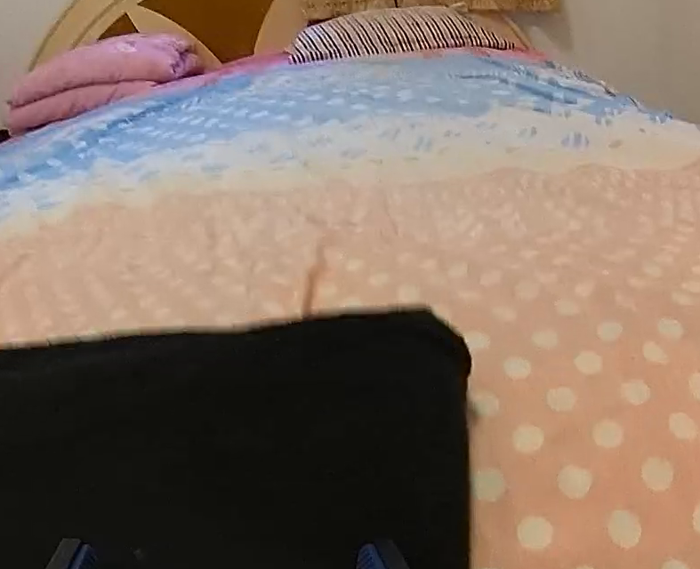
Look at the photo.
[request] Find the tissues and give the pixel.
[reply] No tissues in this image
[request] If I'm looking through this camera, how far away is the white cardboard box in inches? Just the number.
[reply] Not in view
[request] Which lies at the greater depth: the surface at (469,343) or the surface at (152,300)?
[reply] surface at (152,300)
[request] I'm checking: the striped pillow seen at (395,31) further than 30 in from the camera? Write 1 for yes and 0 for no.
[reply] 1
[request] Give a pixel on the folded pink blanket, and its distance along the optical axis in inches.
[reply] (101,75), 55.6 in
